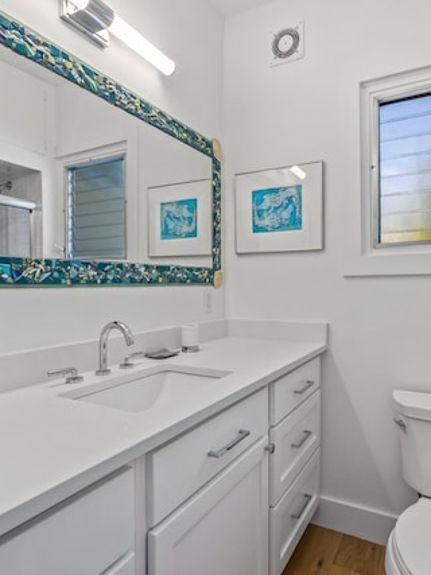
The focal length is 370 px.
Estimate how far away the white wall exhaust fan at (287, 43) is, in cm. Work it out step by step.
Edge pixels: (302, 22), (272, 64)
Physical size ≈ 27.4 cm
Size in the image = √((302 - 272)² + (64 - 22)²) = 52 px
Distance = focal length × physical size / size in the image = 370 × 27.4 / 52 = 195.0 cm
